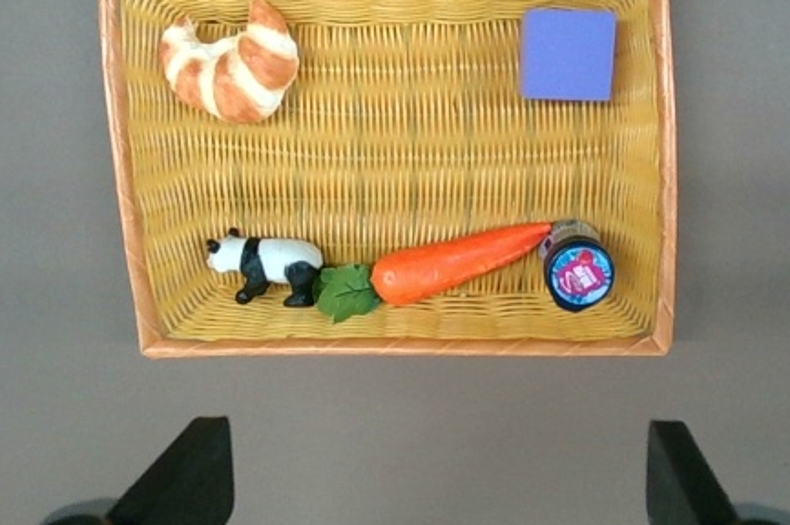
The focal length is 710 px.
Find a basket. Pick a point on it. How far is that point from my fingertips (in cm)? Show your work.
Where the fingertips would meet: pixel (439, 462), depth ≈ 16.4 cm
Basket: pixel (402, 141), depth ≈ 55.9 cm
Ahead = object depth - fingertip depth = 55.9 - 16.4 = 39.5 cm
Right of the fingertips ≈ -5.4 cm
Down from the fingertips ≈ -10.5 cm
Total distance = √(ahead² + right² + down²) = √(39.5² + (-5.4)² + (-10.5)²) = 41.2 cm
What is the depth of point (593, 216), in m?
0.56
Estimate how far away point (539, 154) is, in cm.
55.8
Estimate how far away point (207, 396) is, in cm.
59.3
